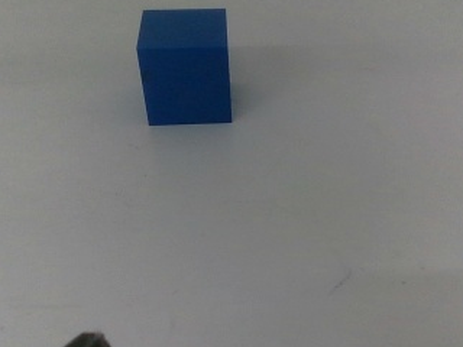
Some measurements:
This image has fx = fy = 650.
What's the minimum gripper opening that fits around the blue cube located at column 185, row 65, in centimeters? Around 5.0 centimeters
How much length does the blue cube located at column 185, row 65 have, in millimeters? Around 71 millimeters
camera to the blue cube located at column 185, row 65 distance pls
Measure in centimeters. Around 37.0 centimeters
